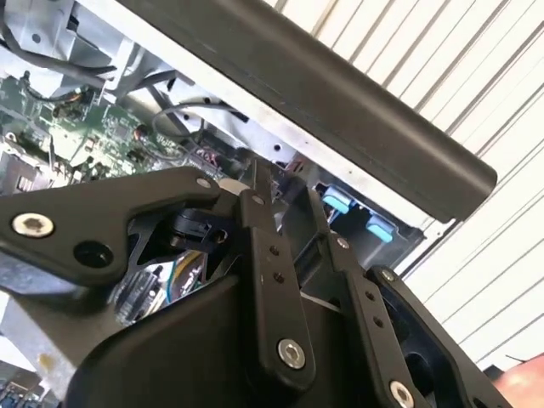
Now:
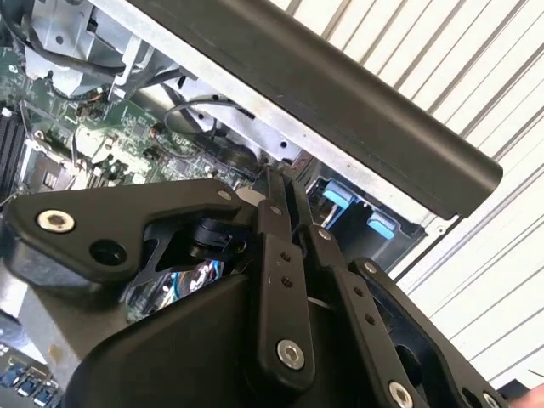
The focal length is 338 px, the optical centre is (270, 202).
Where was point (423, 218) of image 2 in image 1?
[422, 222]
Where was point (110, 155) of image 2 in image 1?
[90, 157]
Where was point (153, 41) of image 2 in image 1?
[144, 42]
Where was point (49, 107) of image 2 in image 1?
[22, 108]
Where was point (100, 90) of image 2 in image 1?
[79, 90]
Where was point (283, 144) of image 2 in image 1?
[277, 147]
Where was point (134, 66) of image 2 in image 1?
[125, 70]
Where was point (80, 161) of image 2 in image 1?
[57, 165]
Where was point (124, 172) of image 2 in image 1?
[106, 175]
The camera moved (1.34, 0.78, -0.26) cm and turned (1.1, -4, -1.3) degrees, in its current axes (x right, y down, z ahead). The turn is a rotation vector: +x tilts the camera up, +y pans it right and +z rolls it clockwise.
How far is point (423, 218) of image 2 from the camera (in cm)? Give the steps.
Same point in image 1: (422, 222)
Lens distortion: small
Corrected for the turn = (422, 222) rotated by (-1.1, 4, 1.3) degrees = (451, 233)
Disparity in x = 451 - 423 = 28 px
Pixels from centre = 451 - 270 = 181 px
Depth = (focal length · move right - pixels from centre · move ahead) / disparity = (338 · 1.34 - 181 · (-0.26)) / 28 = (452.92 - (-47.06)) / 28 = 499.98 / 28 = 17.9 cm
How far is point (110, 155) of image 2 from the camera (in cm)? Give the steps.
Same point in image 1: (90, 157)
Lens distortion: small
Corrected for the turn = (90, 157) rotated by (-1.1, 4, 1.3) degrees = (121, 161)
Disparity in x = 121 - 110 = 11 px
Pixels from centre = 121 - 270 = -149 px
Depth = (focal length · move right - pixels from centre · move ahead) / disparity = (338 · 1.34 - (-149) · (-0.26)) / 11 = (452.92 - 38.74) / 11 = 414.18 / 11 = 37.7 cm
